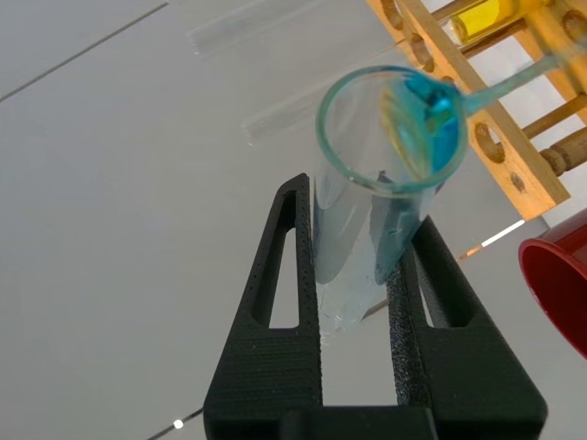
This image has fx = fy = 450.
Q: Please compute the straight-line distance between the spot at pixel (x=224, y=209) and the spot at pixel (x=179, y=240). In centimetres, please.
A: 5.7 centimetres
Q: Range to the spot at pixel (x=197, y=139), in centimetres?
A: Estimated at 47.3 centimetres.
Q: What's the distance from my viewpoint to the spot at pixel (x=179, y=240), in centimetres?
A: About 46.1 centimetres from the camera.
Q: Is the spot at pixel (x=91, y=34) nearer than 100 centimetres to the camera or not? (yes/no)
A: Yes.
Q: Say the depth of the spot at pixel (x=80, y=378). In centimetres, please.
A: Somewhere near 45.5 centimetres.
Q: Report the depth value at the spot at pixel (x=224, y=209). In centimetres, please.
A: Maybe 45.7 centimetres.
